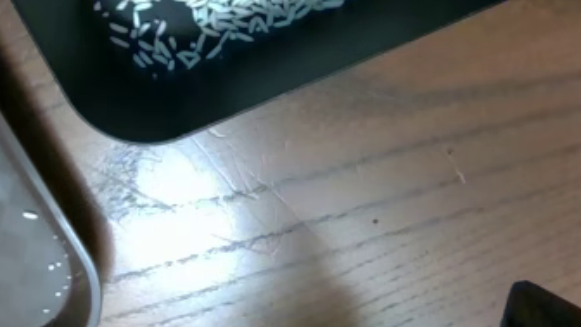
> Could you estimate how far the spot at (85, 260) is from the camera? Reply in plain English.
Roughly 210 mm.
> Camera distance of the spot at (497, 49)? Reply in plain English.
214 mm.
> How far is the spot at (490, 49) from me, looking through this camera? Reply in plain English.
Estimated at 214 mm.
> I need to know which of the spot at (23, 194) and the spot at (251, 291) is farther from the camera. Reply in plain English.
The spot at (251, 291), by depth.
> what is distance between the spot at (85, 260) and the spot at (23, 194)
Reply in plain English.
That's roughly 37 mm.
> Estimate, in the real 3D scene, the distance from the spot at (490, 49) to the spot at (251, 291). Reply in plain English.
I get 136 mm.
